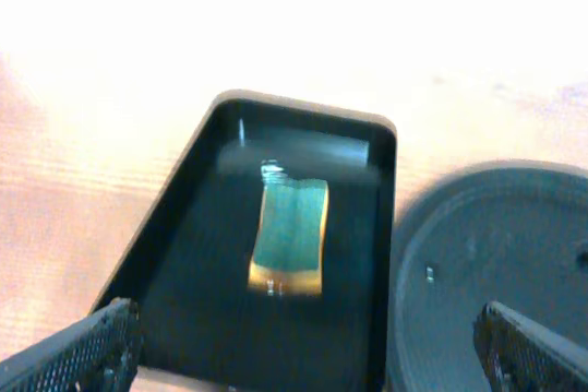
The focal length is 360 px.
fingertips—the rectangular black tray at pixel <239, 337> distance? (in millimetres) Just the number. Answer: 181
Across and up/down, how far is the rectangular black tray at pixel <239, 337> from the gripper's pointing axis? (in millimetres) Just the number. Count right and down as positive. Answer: -50, 132
